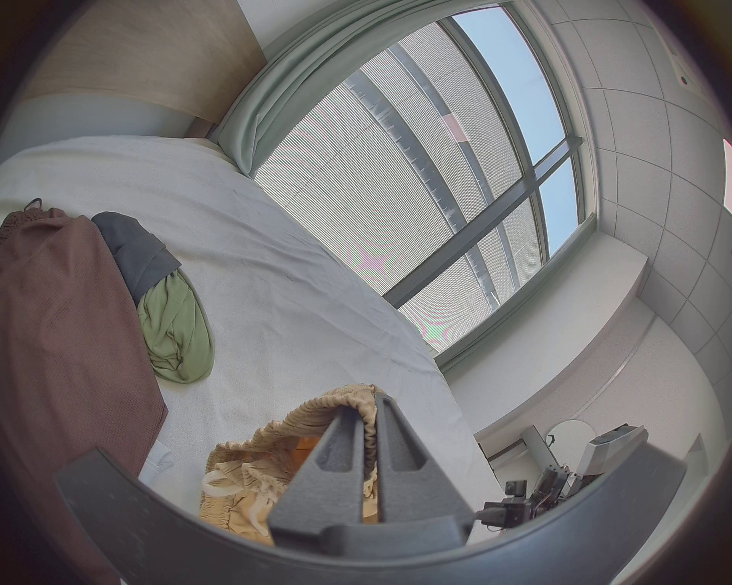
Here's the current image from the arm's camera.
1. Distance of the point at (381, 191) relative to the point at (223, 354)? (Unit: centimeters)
119.6
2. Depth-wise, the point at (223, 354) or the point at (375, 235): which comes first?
point at (223, 354)
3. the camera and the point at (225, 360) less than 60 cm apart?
Yes
